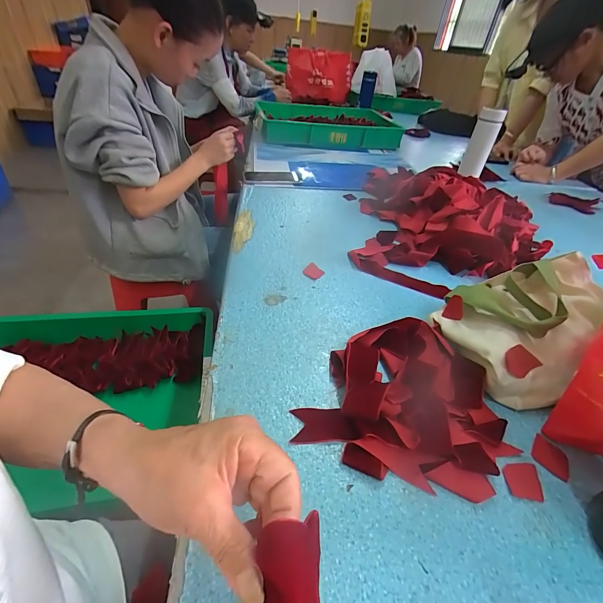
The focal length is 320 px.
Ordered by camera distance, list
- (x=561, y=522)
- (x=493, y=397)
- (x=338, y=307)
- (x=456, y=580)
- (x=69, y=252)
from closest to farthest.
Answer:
(x=456, y=580), (x=561, y=522), (x=493, y=397), (x=338, y=307), (x=69, y=252)

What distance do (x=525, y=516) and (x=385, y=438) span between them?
13.7 centimetres

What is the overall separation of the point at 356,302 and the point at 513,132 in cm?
134.4

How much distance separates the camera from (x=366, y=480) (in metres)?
0.307

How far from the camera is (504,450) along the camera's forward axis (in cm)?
33.9

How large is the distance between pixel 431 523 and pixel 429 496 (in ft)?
0.073

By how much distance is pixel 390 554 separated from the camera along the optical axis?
0.265m

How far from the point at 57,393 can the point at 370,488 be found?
0.280 meters

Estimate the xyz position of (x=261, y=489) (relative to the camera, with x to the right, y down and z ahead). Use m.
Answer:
(-0.024, 0.113, 0.192)

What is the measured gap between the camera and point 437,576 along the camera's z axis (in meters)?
0.256

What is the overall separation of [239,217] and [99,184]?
0.320 metres

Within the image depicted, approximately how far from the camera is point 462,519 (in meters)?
0.290

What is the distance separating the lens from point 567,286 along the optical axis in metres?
0.433

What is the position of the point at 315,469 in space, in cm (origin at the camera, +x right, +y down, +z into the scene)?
(1.4, 16.2, 31.2)

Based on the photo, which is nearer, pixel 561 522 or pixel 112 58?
pixel 561 522

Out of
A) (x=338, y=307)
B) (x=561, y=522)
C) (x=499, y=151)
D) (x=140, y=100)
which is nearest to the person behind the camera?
(x=561, y=522)

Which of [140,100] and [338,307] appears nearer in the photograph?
[338,307]

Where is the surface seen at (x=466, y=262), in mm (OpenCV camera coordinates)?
(306, -72, 597)

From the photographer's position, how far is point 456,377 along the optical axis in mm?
390

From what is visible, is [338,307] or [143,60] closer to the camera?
[338,307]

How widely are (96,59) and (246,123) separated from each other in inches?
69.15

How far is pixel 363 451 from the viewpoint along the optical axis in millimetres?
318

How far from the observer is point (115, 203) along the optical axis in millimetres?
751
